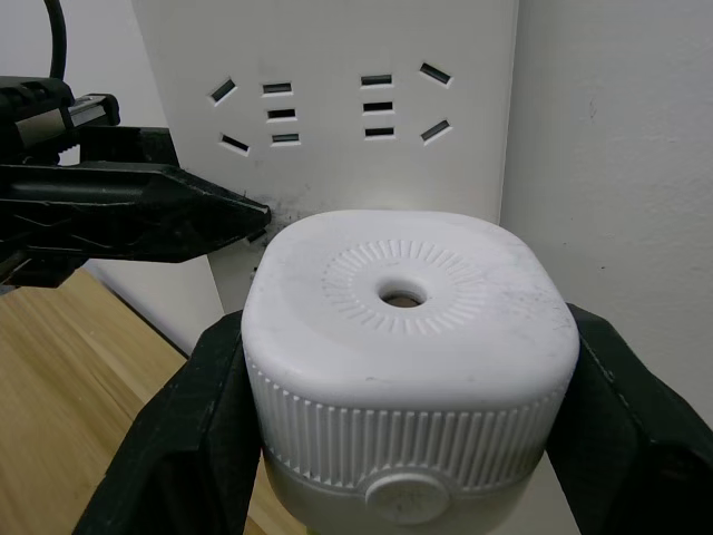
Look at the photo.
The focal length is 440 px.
[request] the camera and the heater at pixel (x=408, y=350) less than 12 cm apart?
[reply] yes
[request] Which sits closer to the camera, the point at (x=150, y=137) or the point at (x=289, y=165), in this frame?
[reply] the point at (x=289, y=165)
[request] Please estimate how far the point at (x=595, y=219) lies from the heater at pixel (x=408, y=350). Use centimeters. Round it.
[reply] 12 cm
[request] How far is the point at (x=595, y=219) from me, looking through this camera in centimeters? Round it.
[reply] 15 cm
[request] Which has the lower depth value, the point at (x=228, y=146) or the point at (x=599, y=225)?
[reply] the point at (x=228, y=146)
